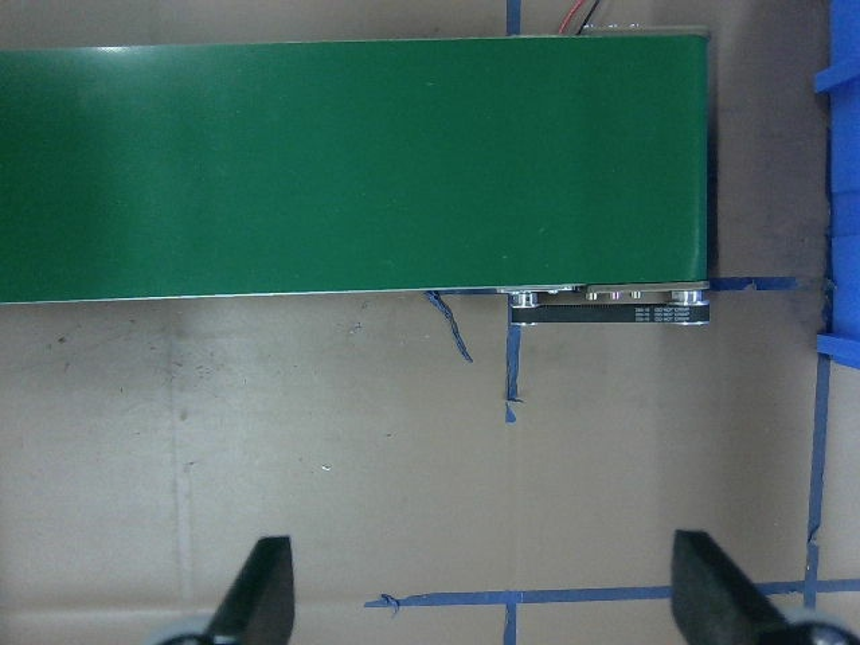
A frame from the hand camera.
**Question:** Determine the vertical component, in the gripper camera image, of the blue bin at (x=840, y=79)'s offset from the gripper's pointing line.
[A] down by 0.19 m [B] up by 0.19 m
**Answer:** [B] up by 0.19 m

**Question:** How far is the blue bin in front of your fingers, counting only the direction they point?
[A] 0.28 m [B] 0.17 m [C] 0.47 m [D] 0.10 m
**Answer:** [A] 0.28 m

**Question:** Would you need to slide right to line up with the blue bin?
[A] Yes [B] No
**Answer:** [A] Yes

